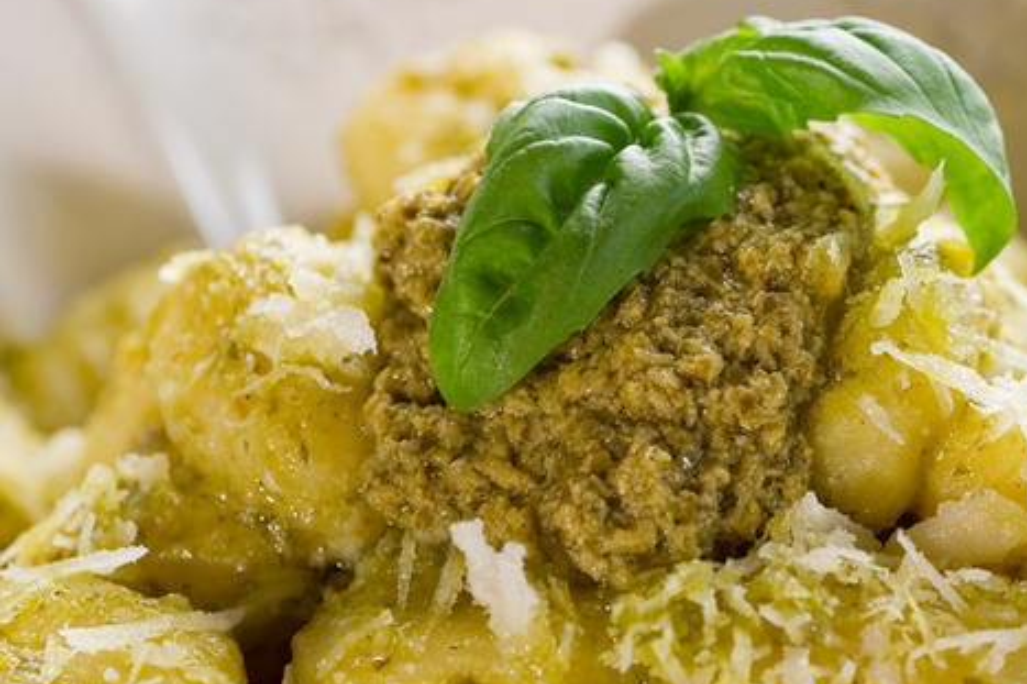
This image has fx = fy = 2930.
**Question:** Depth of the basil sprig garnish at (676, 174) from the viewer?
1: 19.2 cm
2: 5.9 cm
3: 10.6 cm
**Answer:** 1

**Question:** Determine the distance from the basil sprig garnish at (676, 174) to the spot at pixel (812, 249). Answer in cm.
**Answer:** 1.0 cm

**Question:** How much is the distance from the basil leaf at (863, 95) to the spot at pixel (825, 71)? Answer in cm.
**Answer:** 0.3 cm

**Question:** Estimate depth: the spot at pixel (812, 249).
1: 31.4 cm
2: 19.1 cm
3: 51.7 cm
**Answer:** 2

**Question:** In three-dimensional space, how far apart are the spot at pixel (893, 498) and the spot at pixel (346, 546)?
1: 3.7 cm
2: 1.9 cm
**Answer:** 1

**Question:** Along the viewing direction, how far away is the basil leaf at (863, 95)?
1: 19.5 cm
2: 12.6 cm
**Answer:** 1

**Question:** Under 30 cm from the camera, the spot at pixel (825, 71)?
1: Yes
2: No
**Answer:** 1

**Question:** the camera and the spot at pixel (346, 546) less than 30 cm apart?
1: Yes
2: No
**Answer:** 1

